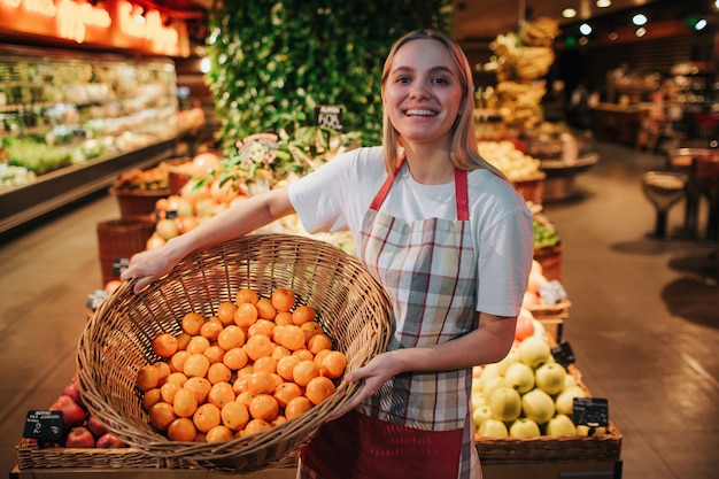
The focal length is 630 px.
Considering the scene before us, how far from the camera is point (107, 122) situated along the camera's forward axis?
10.9m

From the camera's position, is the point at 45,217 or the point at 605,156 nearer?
the point at 45,217

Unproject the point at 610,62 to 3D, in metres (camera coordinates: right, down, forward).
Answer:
(8.45, -5.96, 21.30)

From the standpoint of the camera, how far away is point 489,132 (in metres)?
8.85

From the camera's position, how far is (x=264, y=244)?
78.1 inches

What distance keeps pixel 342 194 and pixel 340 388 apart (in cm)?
56

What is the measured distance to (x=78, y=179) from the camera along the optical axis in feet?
29.3

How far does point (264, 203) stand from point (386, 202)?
0.41m

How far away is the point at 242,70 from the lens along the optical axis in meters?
3.98

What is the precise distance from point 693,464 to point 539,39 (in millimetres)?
7410

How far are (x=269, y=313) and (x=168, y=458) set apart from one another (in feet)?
2.20

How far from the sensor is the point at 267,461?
4.65 feet

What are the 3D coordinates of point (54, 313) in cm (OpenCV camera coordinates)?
(-243, 59, 504)

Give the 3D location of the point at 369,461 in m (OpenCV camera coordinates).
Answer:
(0.03, 0.58, 1.64)

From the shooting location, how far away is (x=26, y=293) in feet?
18.1

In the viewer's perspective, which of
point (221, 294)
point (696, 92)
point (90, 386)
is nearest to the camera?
point (90, 386)

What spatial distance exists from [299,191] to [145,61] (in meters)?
12.0

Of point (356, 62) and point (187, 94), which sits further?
point (187, 94)

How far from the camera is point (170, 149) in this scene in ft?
43.0

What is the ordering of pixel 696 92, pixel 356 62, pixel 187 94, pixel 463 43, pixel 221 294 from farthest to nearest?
pixel 463 43 → pixel 187 94 → pixel 696 92 → pixel 356 62 → pixel 221 294

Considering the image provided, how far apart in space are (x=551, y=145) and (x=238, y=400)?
27.7 ft

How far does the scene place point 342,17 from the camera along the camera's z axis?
3.80m
